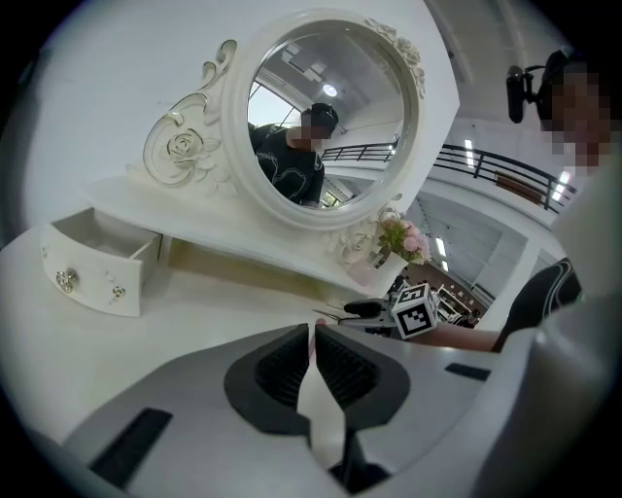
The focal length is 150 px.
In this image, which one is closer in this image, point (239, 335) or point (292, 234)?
point (239, 335)

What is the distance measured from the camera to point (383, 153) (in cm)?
369.6

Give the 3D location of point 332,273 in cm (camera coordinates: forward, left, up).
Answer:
(38.6, -6.1, -6.3)

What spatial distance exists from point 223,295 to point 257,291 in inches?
2.97

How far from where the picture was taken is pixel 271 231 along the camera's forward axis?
342mm

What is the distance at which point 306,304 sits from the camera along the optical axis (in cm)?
35.1

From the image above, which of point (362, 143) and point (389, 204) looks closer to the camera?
point (389, 204)

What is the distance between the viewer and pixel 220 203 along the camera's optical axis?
266 millimetres

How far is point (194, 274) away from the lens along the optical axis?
0.222 meters

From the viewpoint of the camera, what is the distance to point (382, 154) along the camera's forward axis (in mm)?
3720

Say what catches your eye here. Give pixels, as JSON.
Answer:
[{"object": "drawer", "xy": [102, 262]}]

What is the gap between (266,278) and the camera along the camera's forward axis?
35.0 centimetres

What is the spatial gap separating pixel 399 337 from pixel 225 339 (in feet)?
0.966

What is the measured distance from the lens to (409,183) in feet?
1.463

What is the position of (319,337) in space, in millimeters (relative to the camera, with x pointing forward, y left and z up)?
(99, -7, -65)

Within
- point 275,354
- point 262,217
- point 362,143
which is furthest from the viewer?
point 362,143

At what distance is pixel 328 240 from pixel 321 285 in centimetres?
14.0

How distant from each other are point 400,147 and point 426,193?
2596 millimetres
